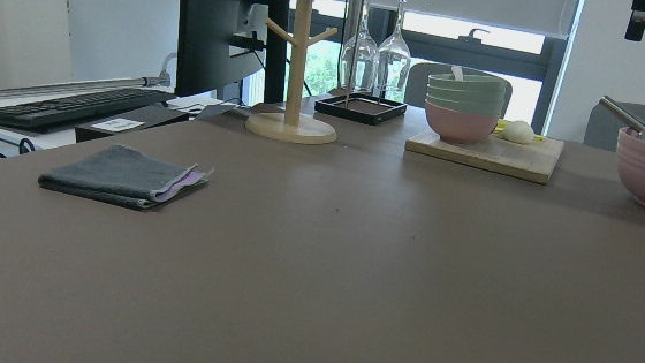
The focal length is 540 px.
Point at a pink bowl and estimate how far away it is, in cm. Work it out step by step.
Pixel: (462, 127)
Endpoints: (426, 119), (489, 132)
Size in the image = sqrt((489 - 426)^2 + (132 - 119)^2) = 64 px
Physical size: about 10.8 cm
Depth = focal length * physical size / size in the image = 540 * 10.8 / 64 = 91.1 cm
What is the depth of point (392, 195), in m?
0.662
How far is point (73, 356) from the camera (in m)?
0.309
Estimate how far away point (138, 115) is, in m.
0.937
